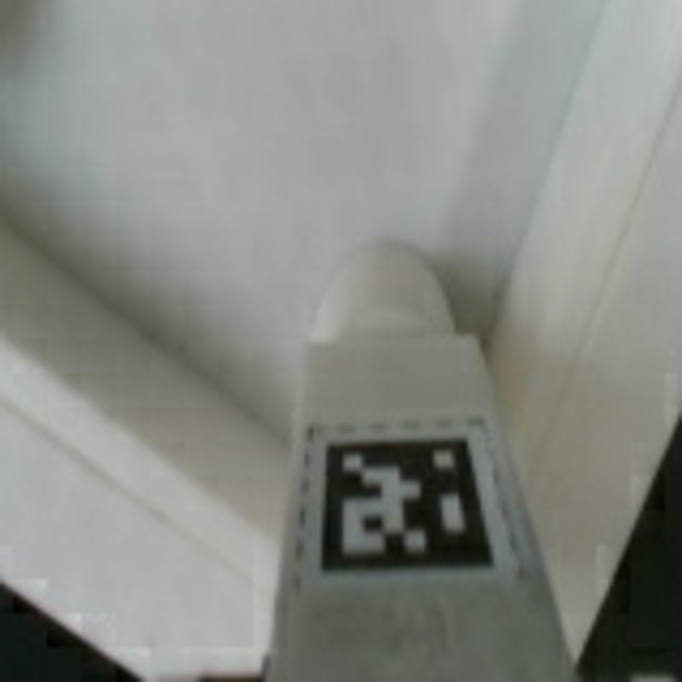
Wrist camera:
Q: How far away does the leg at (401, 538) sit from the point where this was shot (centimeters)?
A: About 7.6 centimeters.
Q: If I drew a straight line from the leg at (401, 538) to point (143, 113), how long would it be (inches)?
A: About 3.5 inches.
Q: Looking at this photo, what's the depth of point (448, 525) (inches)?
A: About 3.0 inches.
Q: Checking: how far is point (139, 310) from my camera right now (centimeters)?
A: About 14.8 centimeters.
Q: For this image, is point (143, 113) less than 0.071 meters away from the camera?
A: No.
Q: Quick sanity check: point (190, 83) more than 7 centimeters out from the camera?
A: Yes.
